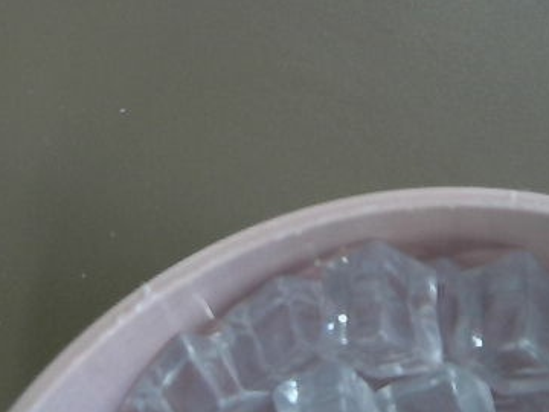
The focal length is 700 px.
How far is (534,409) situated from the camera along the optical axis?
161 mm

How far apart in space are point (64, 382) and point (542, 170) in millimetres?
166

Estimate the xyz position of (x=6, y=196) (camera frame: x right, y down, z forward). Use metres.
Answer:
(-0.086, -0.003, 0.227)

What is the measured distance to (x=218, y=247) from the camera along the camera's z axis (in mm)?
127

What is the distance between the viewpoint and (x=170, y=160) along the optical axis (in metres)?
0.23

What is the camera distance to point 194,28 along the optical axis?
231 millimetres

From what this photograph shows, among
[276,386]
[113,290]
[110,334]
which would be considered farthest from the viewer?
[113,290]

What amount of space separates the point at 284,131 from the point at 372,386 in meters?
0.10

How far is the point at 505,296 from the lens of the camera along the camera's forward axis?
0.16m

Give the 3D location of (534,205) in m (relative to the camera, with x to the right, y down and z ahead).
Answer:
(0.048, 0.000, 0.130)

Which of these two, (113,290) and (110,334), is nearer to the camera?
(110,334)

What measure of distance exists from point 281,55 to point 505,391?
0.12 meters

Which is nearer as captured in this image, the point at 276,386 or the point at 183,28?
the point at 276,386

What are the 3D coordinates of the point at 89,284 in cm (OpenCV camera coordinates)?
(-5.9, 2.5, 22.6)

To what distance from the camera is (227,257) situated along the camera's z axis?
5.00 inches

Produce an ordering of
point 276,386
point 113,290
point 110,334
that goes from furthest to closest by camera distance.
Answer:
point 113,290, point 276,386, point 110,334

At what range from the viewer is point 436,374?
15.9 cm

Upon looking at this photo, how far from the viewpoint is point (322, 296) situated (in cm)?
16.4

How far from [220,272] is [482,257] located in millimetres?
64

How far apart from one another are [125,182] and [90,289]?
0.04 metres

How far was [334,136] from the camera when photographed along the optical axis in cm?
23.0

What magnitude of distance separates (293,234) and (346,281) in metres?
0.04

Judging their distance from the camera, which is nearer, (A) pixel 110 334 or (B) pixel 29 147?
(A) pixel 110 334
